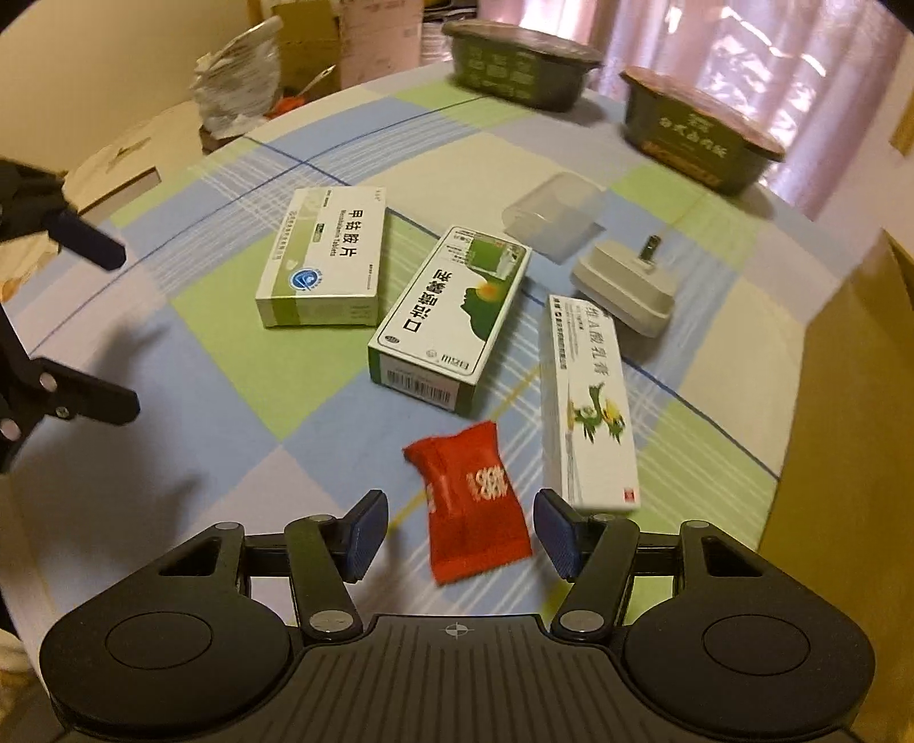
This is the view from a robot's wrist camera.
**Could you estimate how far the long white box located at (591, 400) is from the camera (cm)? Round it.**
approximately 20 centimetres

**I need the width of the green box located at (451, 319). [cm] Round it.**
approximately 5 centimetres

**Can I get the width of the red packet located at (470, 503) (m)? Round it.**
approximately 0.04 metres

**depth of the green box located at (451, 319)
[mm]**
approximately 214 millimetres

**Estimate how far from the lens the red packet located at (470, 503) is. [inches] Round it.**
approximately 7 inches

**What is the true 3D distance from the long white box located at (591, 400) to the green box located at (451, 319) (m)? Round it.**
approximately 0.08 metres

